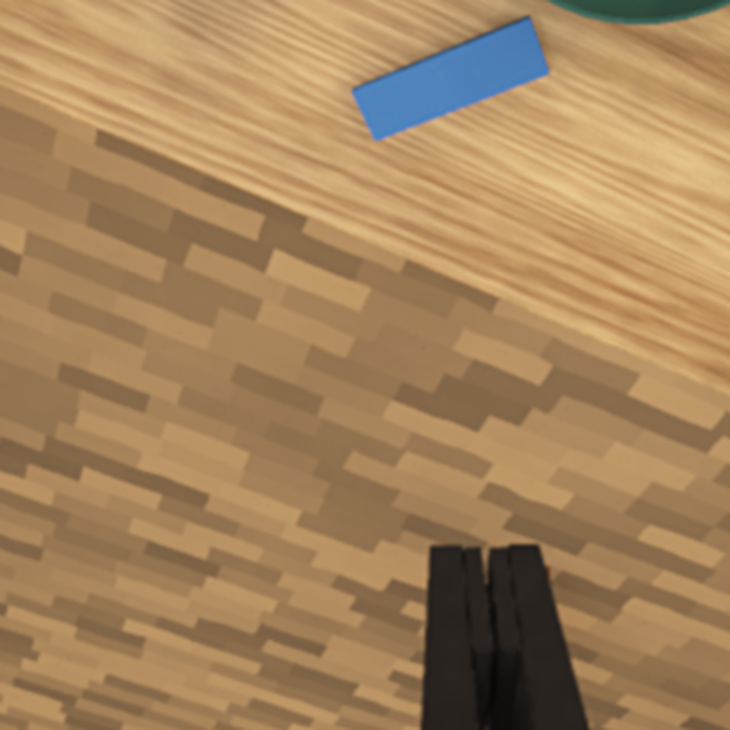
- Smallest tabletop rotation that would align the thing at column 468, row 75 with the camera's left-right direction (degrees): 26
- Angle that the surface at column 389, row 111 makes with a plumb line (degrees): 90
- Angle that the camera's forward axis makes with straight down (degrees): 39
